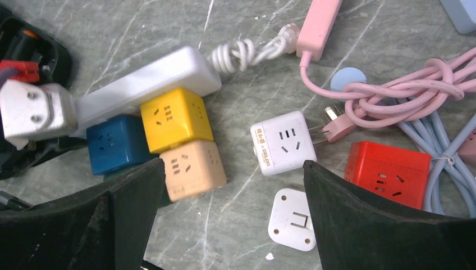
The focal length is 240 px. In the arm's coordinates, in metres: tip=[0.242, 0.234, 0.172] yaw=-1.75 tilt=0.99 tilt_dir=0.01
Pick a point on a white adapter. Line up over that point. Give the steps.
White adapter: pixel (283, 148)
Spot straight below the gripper: (265, 161)
Offset right in the image ≈ 0.018 m
Offset up in the image ≈ 0.013 m
Image right, in the arm's axes = (cos(yaw), sin(yaw)) = (cos(-1.75), sin(-1.75)) = (-0.178, -0.984)
Image up, in the arm's axes = (-sin(yaw), cos(yaw)) = (0.984, -0.178)
Move = offset right * image right + offset up * image up = 0.018 * (-0.178, -0.984) + 0.013 * (0.984, -0.178) = (0.010, -0.020) m
New position = tip + move = (0.242, 0.234) + (0.010, -0.020) = (0.252, 0.214) m
Length of the move = sqrt(0.010^2 + (-0.020)^2) = 0.022 m
Lined up before moving (within 0.02 m)? 0.022 >= 0.02, so no
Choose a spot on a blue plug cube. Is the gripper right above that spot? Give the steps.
Blue plug cube: pixel (118, 147)
Spot straight below the gripper: (265, 161)
Offset right in the image ≈ -0.171 m
Offset up in the image ≈ 0.015 m
Image right, in the arm's axes = (cos(yaw), sin(yaw)) = (cos(-1.75), sin(-1.75)) = (-0.178, -0.984)
Image up, in the arm's axes = (-sin(yaw), cos(yaw)) = (0.984, -0.178)
Move = offset right * image right + offset up * image up = -0.171 * (-0.178, -0.984) + 0.015 * (0.984, -0.178) = (0.045, 0.166) m
New position = tip + move = (0.242, 0.234) + (0.045, 0.166) = (0.287, 0.400) m
Length of the move = sqrt(0.045^2 + 0.166^2) = 0.172 m
Lined up (within 0.02 m)? 0.172 >= 0.02, so no
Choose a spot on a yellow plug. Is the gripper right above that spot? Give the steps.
Yellow plug: pixel (174, 112)
Spot straight below the gripper: (265, 161)
Offset right in the image ≈ -0.100 m
Offset up in the image ≈ 0.053 m
Image right, in the arm's axes = (cos(yaw), sin(yaw)) = (cos(-1.75), sin(-1.75)) = (-0.178, -0.984)
Image up, in the arm's axes = (-sin(yaw), cos(yaw)) = (0.984, -0.178)
Move = offset right * image right + offset up * image up = -0.100 * (-0.178, -0.984) + 0.053 * (0.984, -0.178) = (0.070, 0.089) m
New position = tip + move = (0.242, 0.234) + (0.070, 0.089) = (0.312, 0.323) m
Length of the move = sqrt(0.070^2 + 0.089^2) = 0.113 m
Lined up (within 0.02 m)? 0.113 >= 0.02, so no
